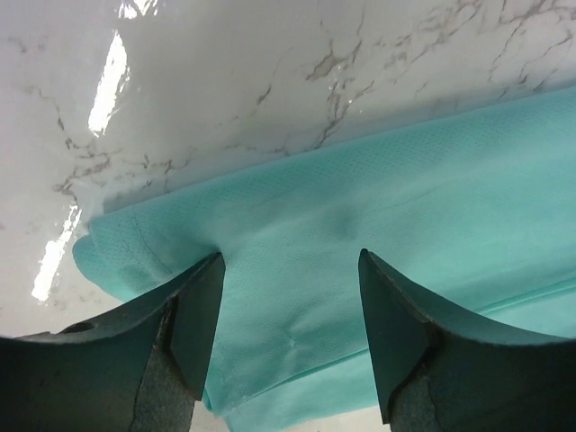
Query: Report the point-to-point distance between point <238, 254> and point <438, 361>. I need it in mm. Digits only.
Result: 96
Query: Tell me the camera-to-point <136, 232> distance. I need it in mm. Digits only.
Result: 127
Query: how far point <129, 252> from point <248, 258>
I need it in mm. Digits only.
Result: 48
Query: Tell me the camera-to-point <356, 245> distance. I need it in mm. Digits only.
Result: 162
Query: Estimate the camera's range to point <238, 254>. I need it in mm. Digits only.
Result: 150
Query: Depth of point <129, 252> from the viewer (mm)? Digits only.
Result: 128
